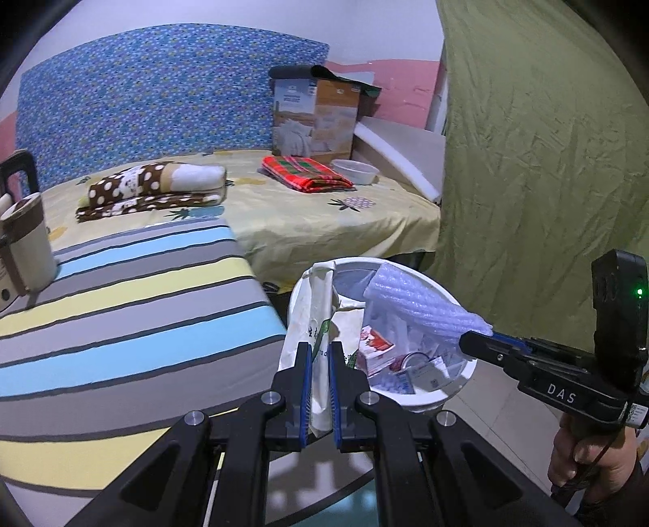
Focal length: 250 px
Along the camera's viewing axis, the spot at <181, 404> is 6.5 in out.
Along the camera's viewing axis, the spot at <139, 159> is 37.2 in out.
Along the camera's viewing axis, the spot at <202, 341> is 8.7 in out.
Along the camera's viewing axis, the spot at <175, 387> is 6.9 in out.
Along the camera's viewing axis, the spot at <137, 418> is 5.5 in out.
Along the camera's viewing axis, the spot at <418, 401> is 7.8 in out.
